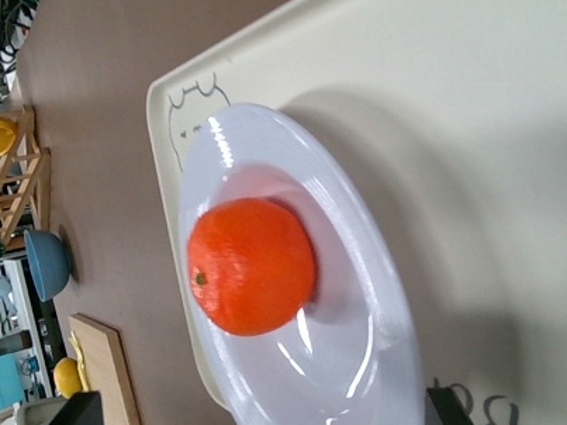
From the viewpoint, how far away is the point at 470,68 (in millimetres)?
192

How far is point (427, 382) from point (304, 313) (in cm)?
9.8

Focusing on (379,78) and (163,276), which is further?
(163,276)

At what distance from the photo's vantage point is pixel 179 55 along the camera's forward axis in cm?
41.1

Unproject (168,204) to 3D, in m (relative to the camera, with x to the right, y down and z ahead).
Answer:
(-0.097, -0.007, 0.462)

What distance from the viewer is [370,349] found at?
0.920ft

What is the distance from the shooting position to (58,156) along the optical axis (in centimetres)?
89.4

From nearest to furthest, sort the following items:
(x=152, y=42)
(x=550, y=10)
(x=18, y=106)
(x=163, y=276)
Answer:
(x=550, y=10) → (x=152, y=42) → (x=163, y=276) → (x=18, y=106)

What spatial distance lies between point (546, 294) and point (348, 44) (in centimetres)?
13.5

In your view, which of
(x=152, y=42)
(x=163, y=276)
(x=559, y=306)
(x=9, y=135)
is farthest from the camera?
(x=9, y=135)

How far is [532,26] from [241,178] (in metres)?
0.18

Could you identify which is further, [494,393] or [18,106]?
[18,106]

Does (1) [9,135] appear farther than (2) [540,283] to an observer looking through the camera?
Yes

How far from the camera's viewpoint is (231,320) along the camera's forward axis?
27.3 cm

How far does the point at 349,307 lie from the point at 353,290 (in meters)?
0.01

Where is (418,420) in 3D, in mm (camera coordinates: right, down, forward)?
(53, 82, 214)

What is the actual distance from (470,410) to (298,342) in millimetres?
133

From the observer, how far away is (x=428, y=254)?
0.760 feet

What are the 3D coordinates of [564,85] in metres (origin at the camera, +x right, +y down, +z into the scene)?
(0.087, -0.039, 0.164)

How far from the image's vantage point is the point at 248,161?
290 millimetres

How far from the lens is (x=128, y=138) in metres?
0.56

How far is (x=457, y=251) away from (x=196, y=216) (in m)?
0.20

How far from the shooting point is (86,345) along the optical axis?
3.119 feet
